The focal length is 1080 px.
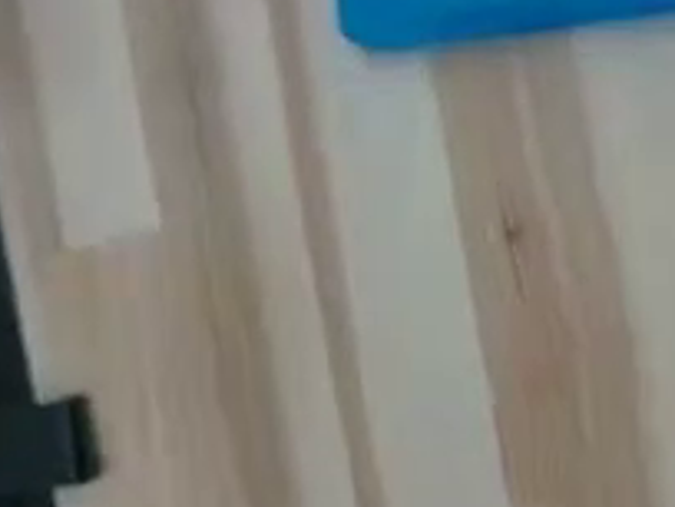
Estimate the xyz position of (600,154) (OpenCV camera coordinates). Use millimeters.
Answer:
(65, -25, 262)

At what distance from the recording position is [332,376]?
0.976 ft

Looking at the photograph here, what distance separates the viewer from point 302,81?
0.303 meters

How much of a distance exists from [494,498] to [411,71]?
11.2 centimetres

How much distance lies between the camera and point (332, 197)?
0.978 ft

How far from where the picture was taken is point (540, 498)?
26.8 cm

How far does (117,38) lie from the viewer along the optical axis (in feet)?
1.087

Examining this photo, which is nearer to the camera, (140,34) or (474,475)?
(474,475)

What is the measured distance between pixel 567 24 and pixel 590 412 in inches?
3.77

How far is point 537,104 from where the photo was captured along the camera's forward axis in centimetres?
27.0

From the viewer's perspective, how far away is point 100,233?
334 millimetres

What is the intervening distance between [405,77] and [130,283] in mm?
100

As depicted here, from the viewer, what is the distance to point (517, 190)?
0.895 feet

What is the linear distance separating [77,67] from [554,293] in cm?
15.4

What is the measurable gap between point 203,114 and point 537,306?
109 mm

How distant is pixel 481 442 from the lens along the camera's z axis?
276 millimetres

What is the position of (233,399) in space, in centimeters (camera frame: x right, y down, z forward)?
(-2.7, 4.1, 31.2)

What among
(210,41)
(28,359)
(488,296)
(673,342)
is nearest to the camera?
(673,342)

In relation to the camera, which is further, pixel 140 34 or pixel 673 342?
pixel 140 34

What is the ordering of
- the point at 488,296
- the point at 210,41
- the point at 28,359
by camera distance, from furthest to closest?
the point at 28,359, the point at 210,41, the point at 488,296

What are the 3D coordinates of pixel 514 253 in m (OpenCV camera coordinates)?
(0.045, 0.000, 0.273)

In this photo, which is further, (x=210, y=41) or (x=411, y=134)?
(x=210, y=41)

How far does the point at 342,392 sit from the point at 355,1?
0.331 feet
